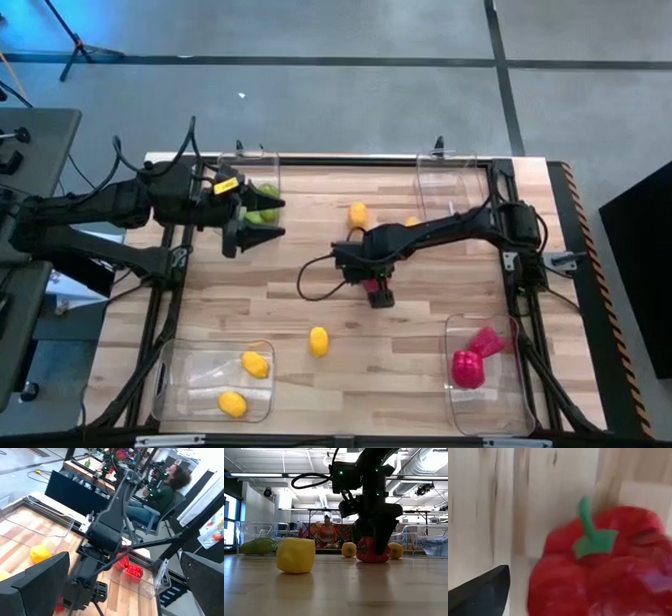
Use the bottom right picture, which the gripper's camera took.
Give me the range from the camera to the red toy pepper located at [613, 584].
2.9 inches
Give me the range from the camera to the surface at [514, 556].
5.2 inches
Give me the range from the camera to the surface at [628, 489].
4.6 inches
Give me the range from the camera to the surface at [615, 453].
4.4 inches
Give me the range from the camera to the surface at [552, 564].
3.4 inches
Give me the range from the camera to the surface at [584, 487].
4.7 inches
